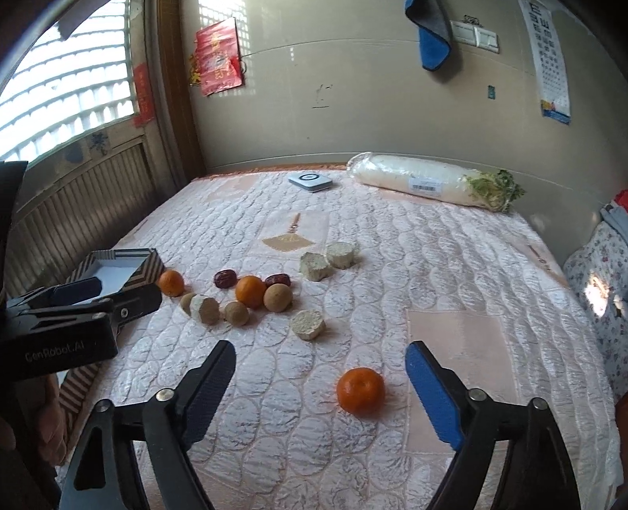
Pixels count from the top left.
Figure out the depth difference between the spot at pixel <243, 89> and the closer spot at pixel <157, 342>
=> Approx. 45.6 centimetres.
Looking at this photo, is the lone orange at <360, 390> farther from the camera than the wrapped white radish at <429, 181>? Yes or no?
=> No.
What's the distance to the spot at pixel <353, 350> from the camera position?
=> Approx. 19.2 centimetres.
